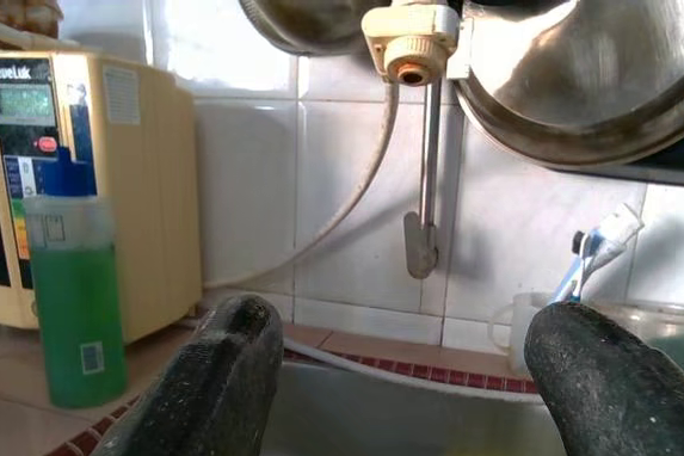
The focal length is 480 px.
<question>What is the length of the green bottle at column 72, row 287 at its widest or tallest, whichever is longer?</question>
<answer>21.0 cm or so.</answer>
